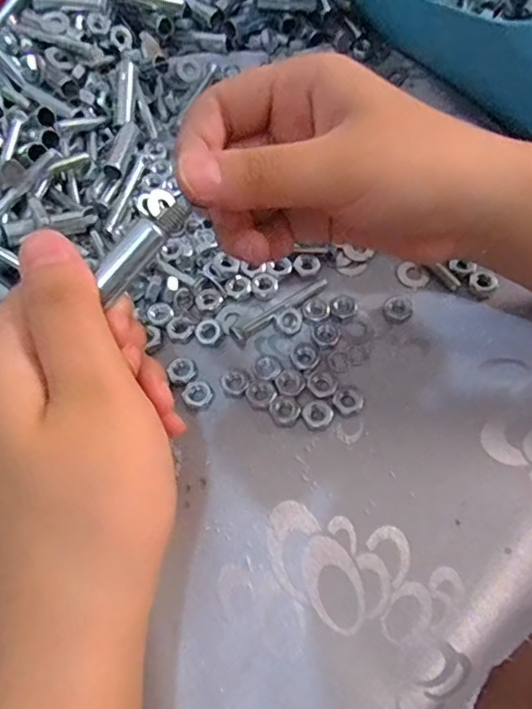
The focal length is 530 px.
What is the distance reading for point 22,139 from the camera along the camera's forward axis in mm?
301

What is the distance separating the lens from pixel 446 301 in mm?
262

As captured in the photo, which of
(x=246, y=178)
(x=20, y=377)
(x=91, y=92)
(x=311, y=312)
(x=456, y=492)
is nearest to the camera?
(x=20, y=377)

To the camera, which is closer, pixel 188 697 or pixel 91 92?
pixel 188 697

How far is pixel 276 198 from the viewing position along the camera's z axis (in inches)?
6.69

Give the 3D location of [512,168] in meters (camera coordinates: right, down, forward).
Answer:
(0.084, -0.064, 0.180)

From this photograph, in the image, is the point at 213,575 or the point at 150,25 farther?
the point at 150,25

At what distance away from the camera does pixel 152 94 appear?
1.107 ft

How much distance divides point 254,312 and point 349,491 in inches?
3.92

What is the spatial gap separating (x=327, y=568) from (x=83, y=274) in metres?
0.143

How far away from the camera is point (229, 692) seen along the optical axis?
18.9 cm

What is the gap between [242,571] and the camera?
20.9 cm

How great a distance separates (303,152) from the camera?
169mm

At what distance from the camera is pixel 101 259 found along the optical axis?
274 mm

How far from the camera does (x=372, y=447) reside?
0.755ft

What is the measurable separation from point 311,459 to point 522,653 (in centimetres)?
28.3

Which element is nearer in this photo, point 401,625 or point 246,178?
point 246,178

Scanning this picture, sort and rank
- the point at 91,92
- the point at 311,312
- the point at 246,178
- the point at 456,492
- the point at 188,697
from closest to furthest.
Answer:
the point at 246,178 → the point at 188,697 → the point at 456,492 → the point at 311,312 → the point at 91,92

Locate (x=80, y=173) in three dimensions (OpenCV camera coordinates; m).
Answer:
(-0.104, -0.101, 0.298)

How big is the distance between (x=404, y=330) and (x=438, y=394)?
3.6 cm

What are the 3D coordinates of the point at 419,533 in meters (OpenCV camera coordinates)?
(0.062, 0.073, 0.212)

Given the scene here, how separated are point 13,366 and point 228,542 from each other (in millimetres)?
117

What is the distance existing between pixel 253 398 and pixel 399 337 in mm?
78
